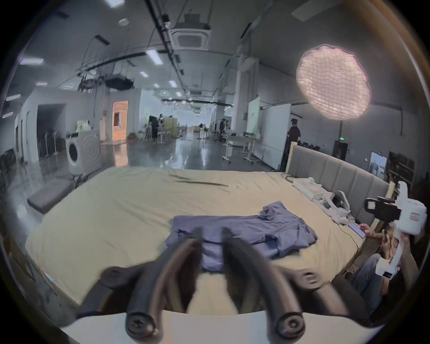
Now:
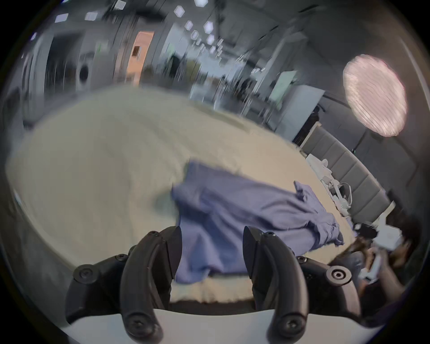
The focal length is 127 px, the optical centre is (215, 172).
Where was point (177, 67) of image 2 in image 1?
[157, 126]
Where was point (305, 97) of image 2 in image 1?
[276, 118]
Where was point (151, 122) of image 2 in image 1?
[138, 210]
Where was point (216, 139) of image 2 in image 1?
[195, 210]
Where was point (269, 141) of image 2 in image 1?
[252, 184]
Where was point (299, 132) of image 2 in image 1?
[284, 153]
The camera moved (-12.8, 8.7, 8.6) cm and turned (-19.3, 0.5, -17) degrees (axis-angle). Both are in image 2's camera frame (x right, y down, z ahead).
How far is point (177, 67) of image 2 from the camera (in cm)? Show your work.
Same point in image 1: (157, 126)
Lens distortion: too large to triangulate
Depth by eye ~ 426.5 cm
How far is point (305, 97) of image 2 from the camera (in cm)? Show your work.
Same point in image 1: (276, 118)
Lens distortion: too large to triangulate
Depth by eye ~ 233.9 cm
